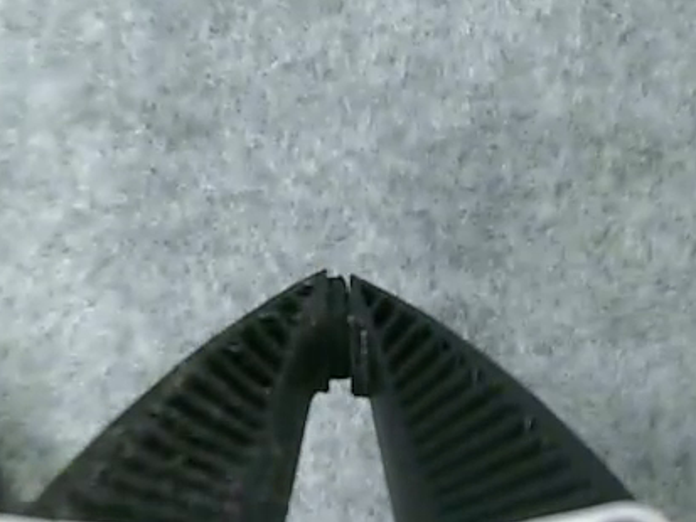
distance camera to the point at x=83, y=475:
9 centimeters
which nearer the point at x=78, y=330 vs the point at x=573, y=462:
the point at x=573, y=462
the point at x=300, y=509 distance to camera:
16 centimeters
